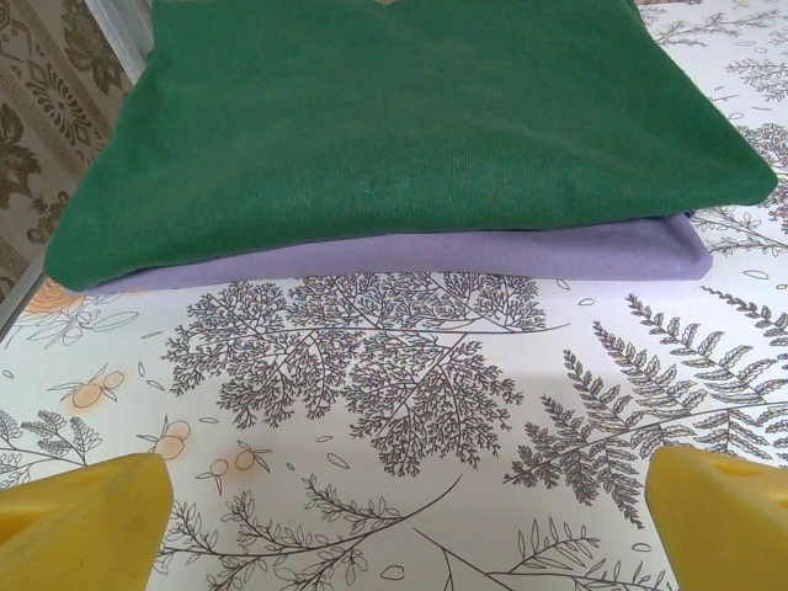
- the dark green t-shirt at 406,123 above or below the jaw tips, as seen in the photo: above
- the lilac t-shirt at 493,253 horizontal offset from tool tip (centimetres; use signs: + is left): -3
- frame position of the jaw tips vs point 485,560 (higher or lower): higher
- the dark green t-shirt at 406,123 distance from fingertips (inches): 6
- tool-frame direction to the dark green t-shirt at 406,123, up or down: up
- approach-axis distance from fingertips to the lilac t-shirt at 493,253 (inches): 4
